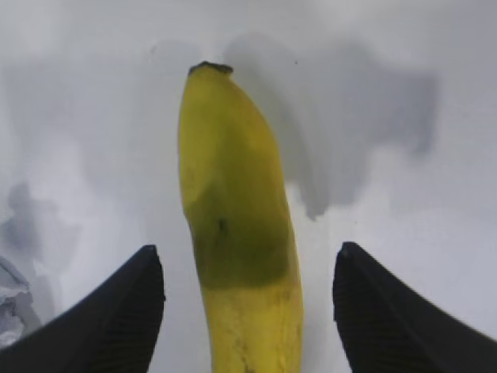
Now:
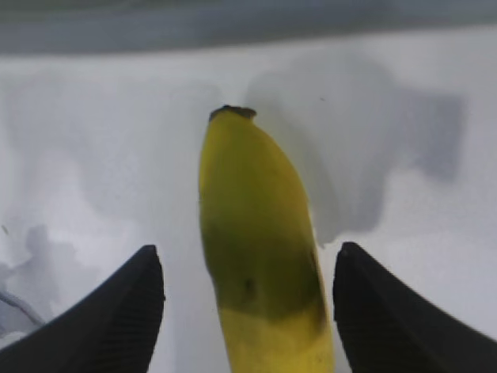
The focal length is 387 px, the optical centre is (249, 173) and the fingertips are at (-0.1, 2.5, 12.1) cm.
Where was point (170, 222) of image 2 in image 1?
[151, 185]
